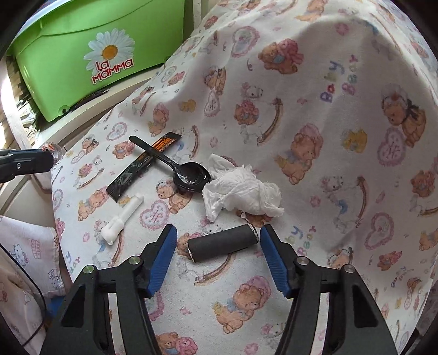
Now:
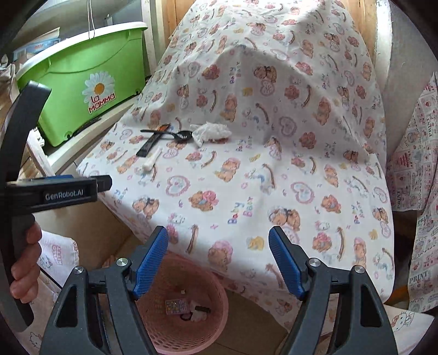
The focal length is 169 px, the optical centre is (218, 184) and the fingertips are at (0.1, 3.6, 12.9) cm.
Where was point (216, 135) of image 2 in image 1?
[252, 207]
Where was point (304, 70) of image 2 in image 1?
out of view
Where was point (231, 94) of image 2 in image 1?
[315, 127]
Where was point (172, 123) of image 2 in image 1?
[185, 135]
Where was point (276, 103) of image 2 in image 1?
[388, 188]
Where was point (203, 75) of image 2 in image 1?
[261, 58]
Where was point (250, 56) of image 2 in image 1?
[386, 60]
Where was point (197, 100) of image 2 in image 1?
[237, 106]
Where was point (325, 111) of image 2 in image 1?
out of view
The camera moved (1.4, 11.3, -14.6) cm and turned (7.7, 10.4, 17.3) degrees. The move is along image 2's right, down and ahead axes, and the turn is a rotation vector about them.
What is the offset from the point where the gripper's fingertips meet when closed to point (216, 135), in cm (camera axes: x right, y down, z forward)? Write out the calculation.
Same point in image 1: (252, 207)
Lens distortion: small
Without the rotation = (252, 207) rotated by (-7.7, -10.4, -17.3) degrees = (230, 223)
Disparity in y = 223 - 135 = 88 px
Pixels from centre = 223 - 184 = 39 px
Depth = (focal length * move down - pixels from centre * move ahead) / disparity = (169 * 11.3 - 39 * (-14.6)) / 88 = (1909.7 - (-569.4)) / 88 = 2479.1 / 88 = 28.2 cm
Right of the camera: about -0.4 cm
Down from the camera: about -8.4 cm
From the fingertips = (right, down, depth) - fingertips = (-0.4, -8.4, 28.2) - (0.1, 3.6, 12.9) = (-0.5, -12.0, 15.3) cm
If I closed now, would that point be between the fingertips? no
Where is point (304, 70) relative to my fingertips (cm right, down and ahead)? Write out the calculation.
Same point in image 1: out of view, so can't triangulate
Depth by eye: about 19.9 cm
Right of the camera: about 13.8 cm
Down from the camera: about -18.4 cm
From the fingertips = (right, down, depth) - fingertips = (13.8, -18.4, 19.9) - (0.1, 3.6, 12.9) = (13.7, -22.0, 7.0) cm
If I closed now, would that point be between the fingertips? no
